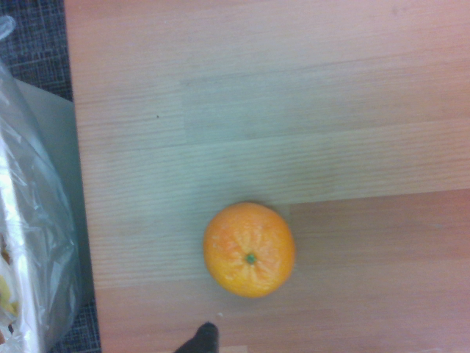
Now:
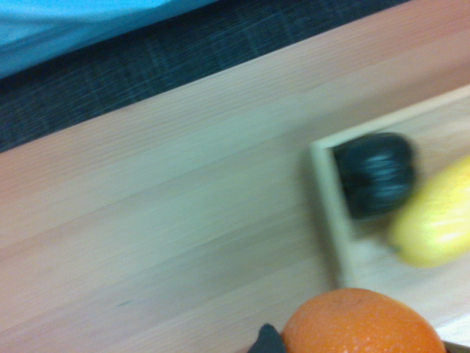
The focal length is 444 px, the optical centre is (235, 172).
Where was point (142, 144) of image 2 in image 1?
out of view
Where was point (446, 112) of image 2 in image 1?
out of view
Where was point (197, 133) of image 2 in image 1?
out of view
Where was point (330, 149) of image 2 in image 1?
out of view
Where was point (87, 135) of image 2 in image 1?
out of view
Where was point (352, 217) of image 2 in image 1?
out of view
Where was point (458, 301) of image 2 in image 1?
out of view
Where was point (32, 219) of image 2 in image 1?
out of view
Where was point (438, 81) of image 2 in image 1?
out of view
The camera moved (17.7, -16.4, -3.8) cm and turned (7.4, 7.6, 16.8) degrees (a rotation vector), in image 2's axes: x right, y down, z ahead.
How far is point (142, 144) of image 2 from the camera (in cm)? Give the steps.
Same point in image 1: out of view, so can't triangulate
Estimated depth ≈ 35.0 cm
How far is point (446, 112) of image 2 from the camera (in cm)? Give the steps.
Same point in image 1: out of view, so can't triangulate
Estimated depth ≈ 35.7 cm
